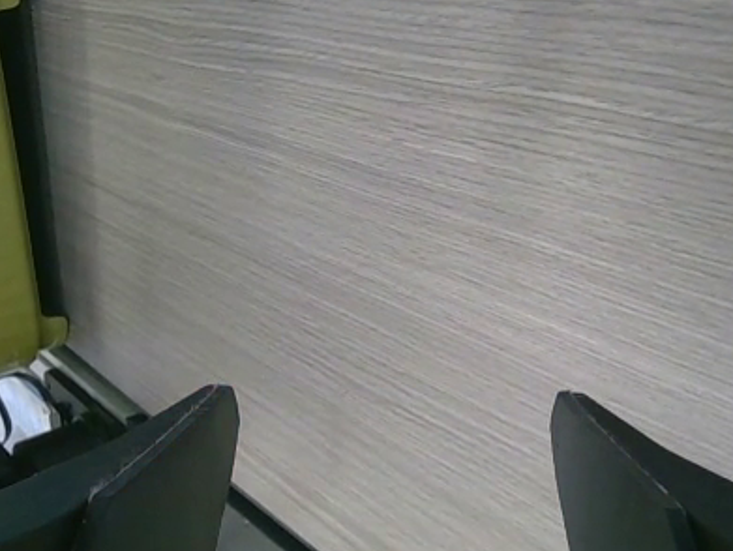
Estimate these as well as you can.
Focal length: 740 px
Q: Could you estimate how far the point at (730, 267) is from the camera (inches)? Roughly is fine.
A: 9 in
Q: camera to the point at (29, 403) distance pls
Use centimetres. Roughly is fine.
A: 72 cm
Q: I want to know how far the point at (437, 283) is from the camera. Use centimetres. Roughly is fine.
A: 31 cm
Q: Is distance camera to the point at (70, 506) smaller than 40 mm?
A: No
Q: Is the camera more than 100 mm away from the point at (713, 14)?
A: Yes
